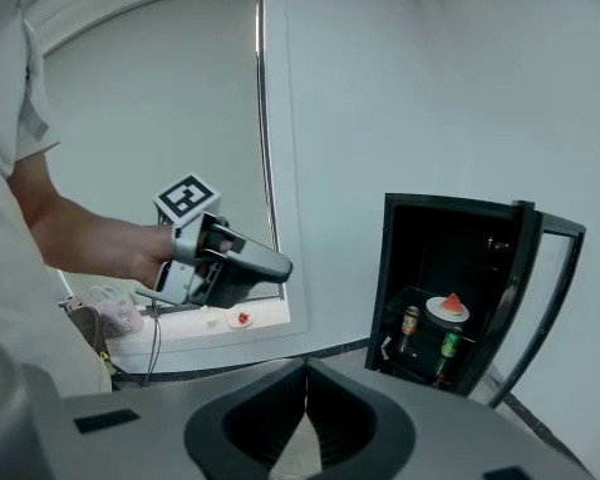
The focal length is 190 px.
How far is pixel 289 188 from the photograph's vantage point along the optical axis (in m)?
0.838

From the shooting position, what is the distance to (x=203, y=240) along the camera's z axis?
200mm

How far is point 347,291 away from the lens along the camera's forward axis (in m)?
1.020

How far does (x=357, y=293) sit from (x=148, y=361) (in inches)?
53.44

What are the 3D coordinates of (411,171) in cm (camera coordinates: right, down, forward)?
(60.2, -39.9, 94.3)

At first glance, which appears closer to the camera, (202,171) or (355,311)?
(202,171)

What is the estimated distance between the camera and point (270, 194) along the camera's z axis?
0.919 m

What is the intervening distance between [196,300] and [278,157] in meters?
0.731

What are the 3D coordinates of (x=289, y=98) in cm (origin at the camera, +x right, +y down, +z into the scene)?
(-5.3, -62.0, 75.2)

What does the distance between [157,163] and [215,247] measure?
96.0 centimetres

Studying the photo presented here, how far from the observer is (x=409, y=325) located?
0.671 metres

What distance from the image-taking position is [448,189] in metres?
1.012

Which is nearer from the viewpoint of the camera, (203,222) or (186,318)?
(203,222)

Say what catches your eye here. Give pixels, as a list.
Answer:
- pale window (151,115)

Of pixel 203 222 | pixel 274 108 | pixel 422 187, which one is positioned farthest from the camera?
pixel 422 187

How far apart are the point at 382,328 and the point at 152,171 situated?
1267 mm

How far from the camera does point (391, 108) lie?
84.5 cm

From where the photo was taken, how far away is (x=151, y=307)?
40.47 inches
